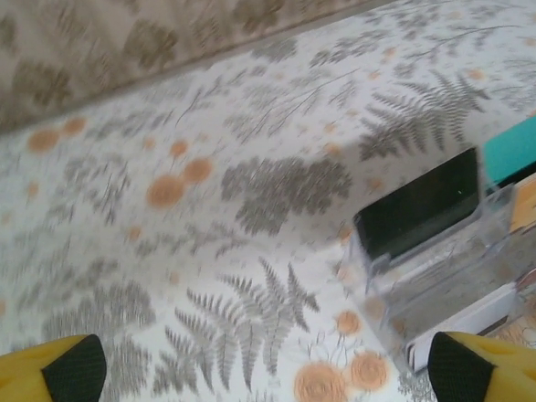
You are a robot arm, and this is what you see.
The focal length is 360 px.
Q1. Trading the positions of the black card @ 417,214 and the teal card @ 520,146, which of them, the black card @ 417,214 or the teal card @ 520,146, moves to the left?
A1. the teal card

Q2. Moving the black card @ 417,214 the least distance sideways to touch a side border, which border, left or right, would it touch?
A2. right

